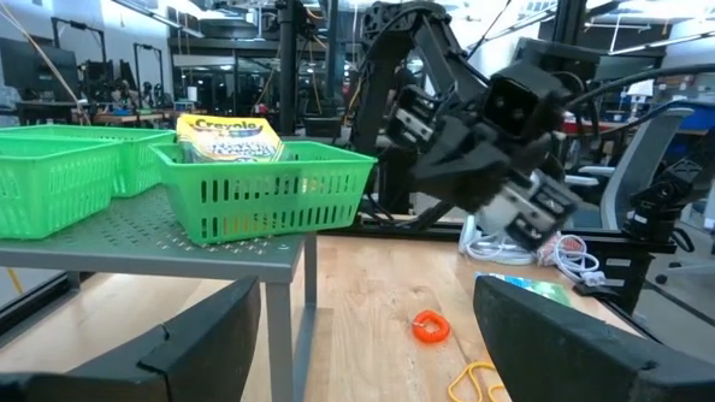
Prompt: Give the along-axis distance from the fingertip plane to the green bin seen at <29, 185>.
Response: 5.2 inches

Prompt: Does the green bin seen at <29, 185> lie on the left-hand or right-hand side of the gripper?
Response: Left

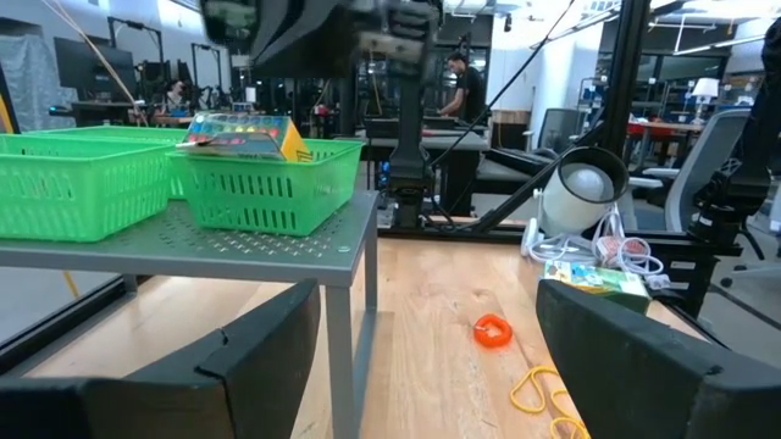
Prompt: Give the along-axis distance from the fingertip plane to the green bin seen at <256, 195>.
Response: 7.0 inches

Prompt: Does the green bin seen at <256, 195> lie on the left-hand or right-hand side of the gripper?
Response: Left

